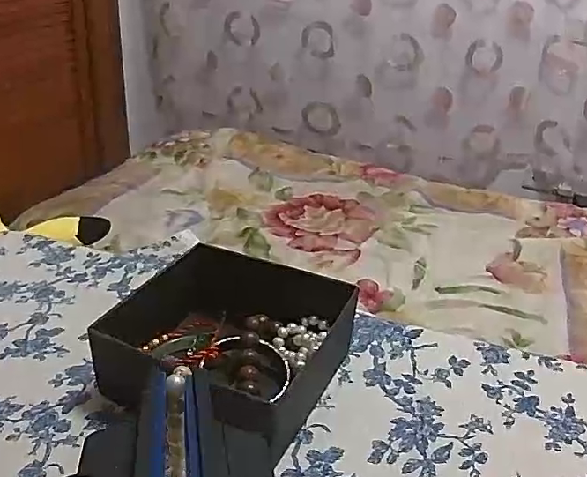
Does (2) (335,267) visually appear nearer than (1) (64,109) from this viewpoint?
Yes

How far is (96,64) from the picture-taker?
4.478ft

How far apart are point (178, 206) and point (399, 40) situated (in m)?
1.23

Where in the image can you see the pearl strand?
(175, 451)

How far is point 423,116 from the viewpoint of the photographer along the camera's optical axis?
2.06m

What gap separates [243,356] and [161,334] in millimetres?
74

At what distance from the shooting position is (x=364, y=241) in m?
1.15

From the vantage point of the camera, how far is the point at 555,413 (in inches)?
13.22

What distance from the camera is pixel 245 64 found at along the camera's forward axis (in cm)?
218.3

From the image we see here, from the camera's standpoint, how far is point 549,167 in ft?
6.45

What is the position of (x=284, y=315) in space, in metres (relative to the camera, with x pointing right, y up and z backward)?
(-0.006, -0.056, -0.394)

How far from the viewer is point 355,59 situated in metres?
2.04

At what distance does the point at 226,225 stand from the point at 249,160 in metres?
0.34

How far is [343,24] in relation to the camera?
199.4 centimetres

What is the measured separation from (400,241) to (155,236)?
0.52m

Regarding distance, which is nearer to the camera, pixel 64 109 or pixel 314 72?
pixel 64 109

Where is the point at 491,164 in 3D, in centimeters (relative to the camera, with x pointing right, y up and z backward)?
(79.7, 28.9, -205.3)

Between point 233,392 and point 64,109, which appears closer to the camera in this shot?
point 233,392
